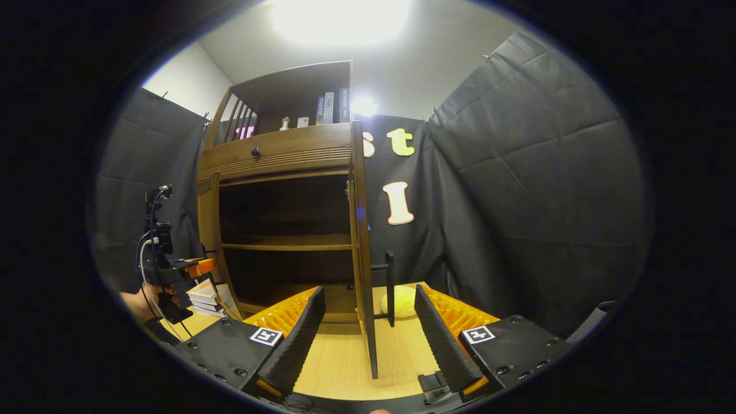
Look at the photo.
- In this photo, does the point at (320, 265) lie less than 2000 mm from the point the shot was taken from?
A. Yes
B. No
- A. Yes
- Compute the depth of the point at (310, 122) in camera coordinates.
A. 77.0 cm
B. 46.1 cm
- A. 77.0 cm
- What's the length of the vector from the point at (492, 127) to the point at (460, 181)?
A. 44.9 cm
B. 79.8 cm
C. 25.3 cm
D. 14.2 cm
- A. 44.9 cm
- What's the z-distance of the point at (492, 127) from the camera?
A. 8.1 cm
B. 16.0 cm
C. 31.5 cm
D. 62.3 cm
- D. 62.3 cm
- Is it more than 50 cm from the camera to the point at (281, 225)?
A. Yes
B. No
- A. Yes
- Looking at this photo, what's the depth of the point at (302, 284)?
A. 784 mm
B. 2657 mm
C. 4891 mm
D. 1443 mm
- A. 784 mm
